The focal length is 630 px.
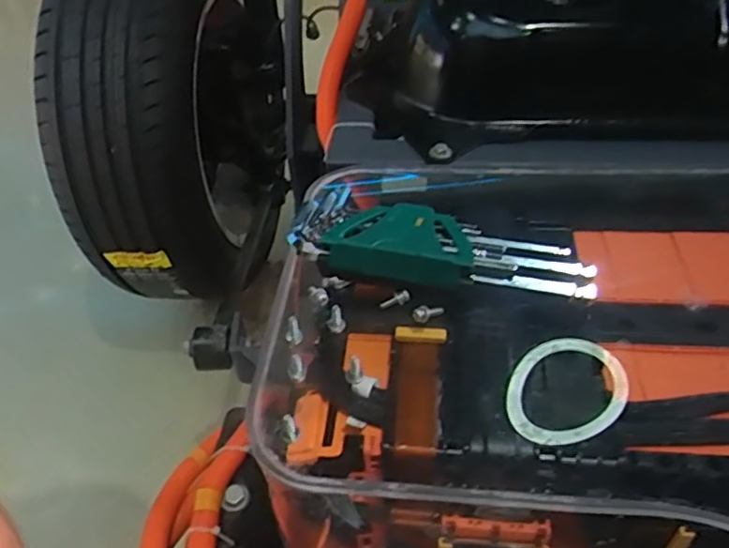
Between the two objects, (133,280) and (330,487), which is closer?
(330,487)

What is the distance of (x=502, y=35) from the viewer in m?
0.602

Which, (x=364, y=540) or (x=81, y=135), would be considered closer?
(x=364, y=540)

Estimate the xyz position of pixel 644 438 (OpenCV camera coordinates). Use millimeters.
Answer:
(132, 77, 298)

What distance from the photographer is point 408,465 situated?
29.4 centimetres

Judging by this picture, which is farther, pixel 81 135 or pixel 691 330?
pixel 81 135

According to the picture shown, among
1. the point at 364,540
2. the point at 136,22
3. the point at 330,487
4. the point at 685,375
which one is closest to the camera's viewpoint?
the point at 330,487

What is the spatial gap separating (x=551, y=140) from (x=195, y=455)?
440 millimetres

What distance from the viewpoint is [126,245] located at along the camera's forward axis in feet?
2.845

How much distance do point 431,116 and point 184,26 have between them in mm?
404

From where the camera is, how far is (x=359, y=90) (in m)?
0.667

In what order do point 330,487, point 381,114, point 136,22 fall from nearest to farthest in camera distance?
point 330,487 < point 381,114 < point 136,22

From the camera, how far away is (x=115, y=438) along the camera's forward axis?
3.499 feet

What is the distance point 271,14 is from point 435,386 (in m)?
0.779

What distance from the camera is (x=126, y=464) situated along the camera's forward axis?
102.1 centimetres

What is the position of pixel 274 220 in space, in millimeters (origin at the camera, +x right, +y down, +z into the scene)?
(-178, -104, 1242)

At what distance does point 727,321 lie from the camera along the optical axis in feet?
1.115

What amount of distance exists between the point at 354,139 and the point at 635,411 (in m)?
0.381

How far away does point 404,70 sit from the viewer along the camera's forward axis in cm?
64.3

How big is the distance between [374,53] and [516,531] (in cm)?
51.7

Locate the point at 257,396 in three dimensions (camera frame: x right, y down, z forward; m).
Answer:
(-0.051, 0.058, 0.298)

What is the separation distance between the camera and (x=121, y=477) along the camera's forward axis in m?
1.007

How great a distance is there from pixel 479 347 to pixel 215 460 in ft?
1.037
